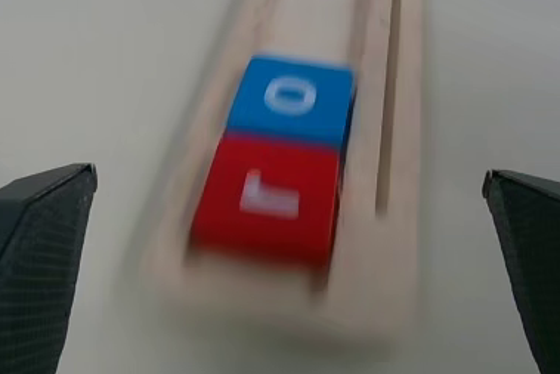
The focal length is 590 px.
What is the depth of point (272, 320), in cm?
13.0
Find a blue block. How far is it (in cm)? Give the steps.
Location: (285, 98)
Endpoints: (238, 91), (350, 110)
Size in the image = √((350 − 238)² + (110 − 91)²) = 114 px
Real size ≈ 3.2 cm
Distance = focal length × real size ÷ size in the image = 590 × 3.2 ÷ 114 = 16.6 cm
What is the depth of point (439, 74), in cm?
18.9
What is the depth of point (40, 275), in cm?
7.6
